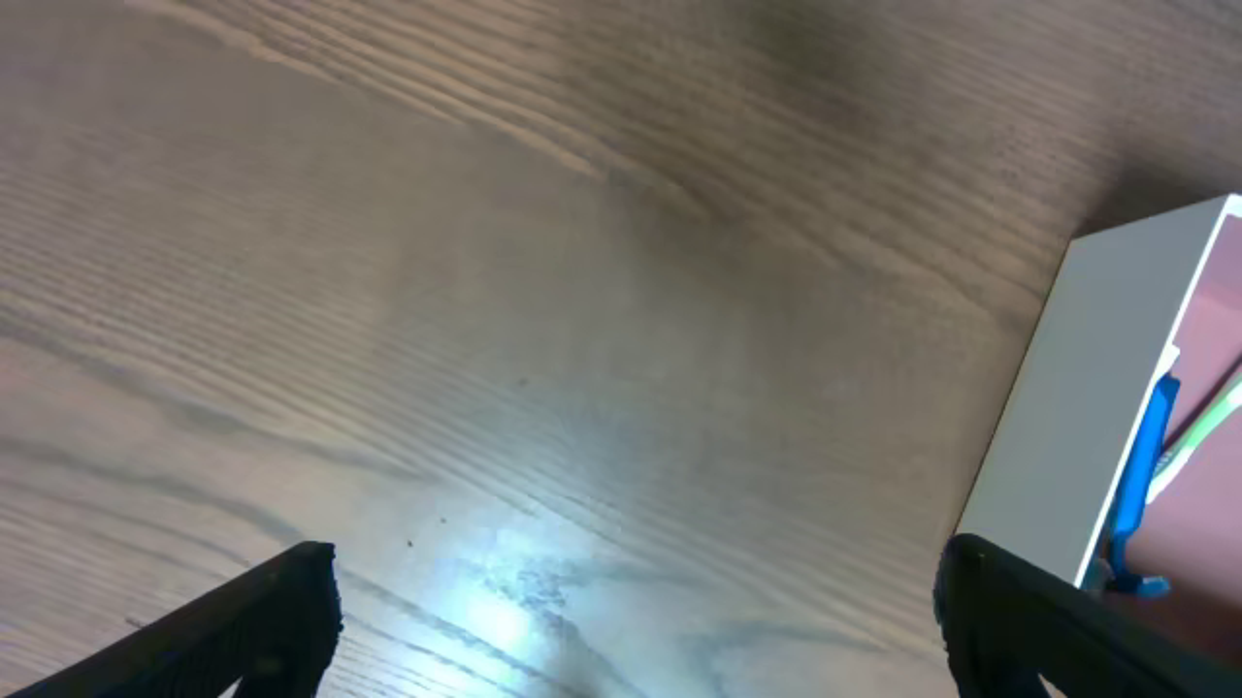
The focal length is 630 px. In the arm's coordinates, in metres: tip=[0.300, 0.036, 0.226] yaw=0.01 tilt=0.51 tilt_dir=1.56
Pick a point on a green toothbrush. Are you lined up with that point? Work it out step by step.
Green toothbrush: pixel (1209, 419)
Where the gripper would land: (616, 439)
Offset right in the image ≈ 0.311 m
Offset up in the image ≈ 0.012 m
Image right, in the arm's axes = (cos(yaw), sin(yaw)) = (cos(0.01), sin(0.01)) = (1.000, 0.010)
Image up, in the arm's axes = (-sin(yaw), cos(yaw)) = (-0.010, 1.000)
Move = offset right × image right + offset up × image up = 0.311 × (1.000, 0.010) + 0.012 × (-0.010, 1.000) = (0.311, 0.015) m
Goal = tip + move = (0.300, 0.036) + (0.311, 0.015) = (0.611, 0.051) m
Distance to move = √(0.311² + 0.015²) = 0.311 m
Lined up (within 0.02 m)? 0.311 ≥ 0.02, so no
